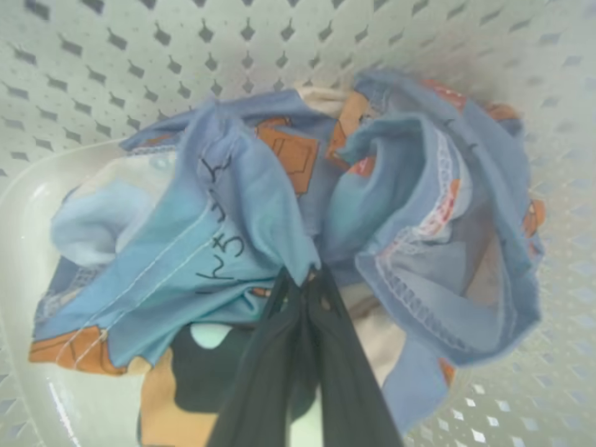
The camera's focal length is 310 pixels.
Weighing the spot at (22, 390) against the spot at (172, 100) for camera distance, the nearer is the spot at (172, 100).
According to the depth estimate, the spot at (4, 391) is 13 centimetres from the camera.
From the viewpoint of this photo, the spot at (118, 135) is 12 centimetres away.
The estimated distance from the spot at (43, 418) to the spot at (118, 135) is 13 centimetres.
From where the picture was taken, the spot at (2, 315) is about 13 centimetres away.
